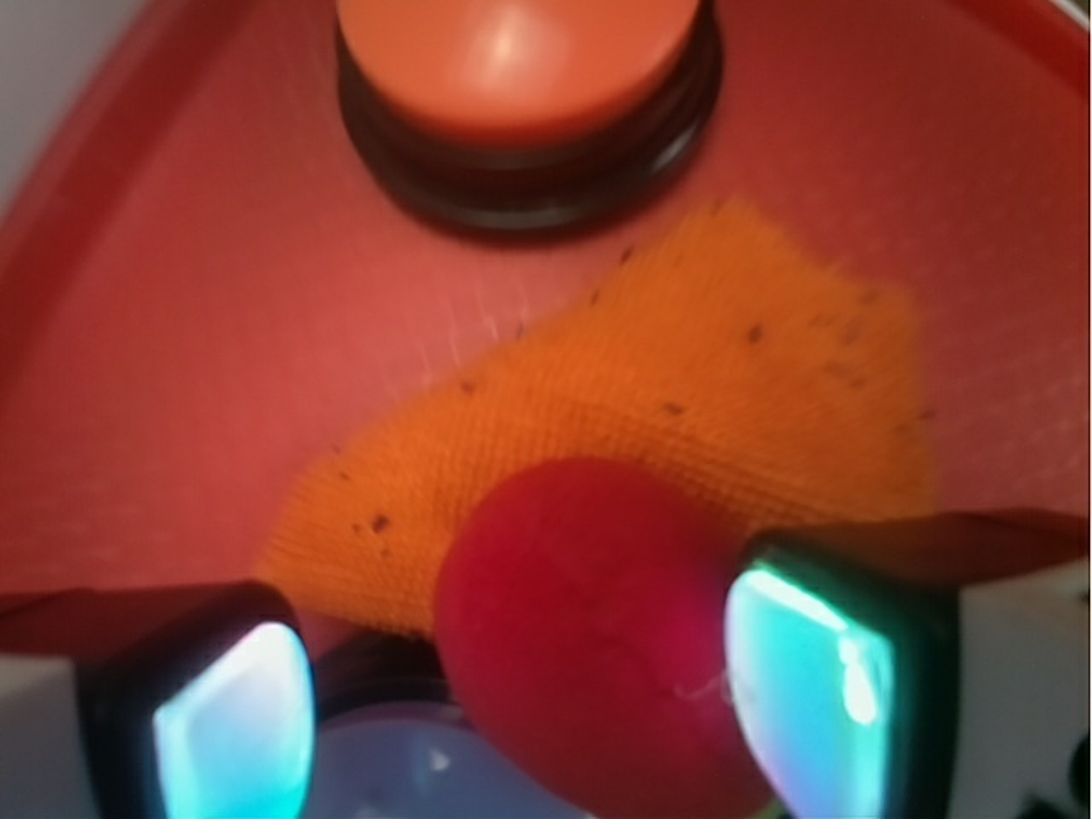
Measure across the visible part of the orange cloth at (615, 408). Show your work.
Physical size ≈ 12.0 cm
Edges: (296, 486), (915, 336)
Size in pixels = √((915 − 296)² + (486 − 336)²) = 637 px
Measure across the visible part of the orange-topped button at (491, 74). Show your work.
Physical size ≈ 5.7 cm
Edges: (364, 74), (667, 74)
Size in pixels = 667 − 364 = 303 px
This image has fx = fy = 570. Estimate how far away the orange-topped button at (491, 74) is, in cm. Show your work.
Depth = focal length × physical size / size in pixels = 570 × 5.7 / 303 = 10.7 cm
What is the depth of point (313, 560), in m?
0.106
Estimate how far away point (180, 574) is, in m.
0.125
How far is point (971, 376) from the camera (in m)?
0.117
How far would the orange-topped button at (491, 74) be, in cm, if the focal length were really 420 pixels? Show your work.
Depth = focal length × physical size / size in pixels = 420 × 5.7 / 303 = 7.9 cm
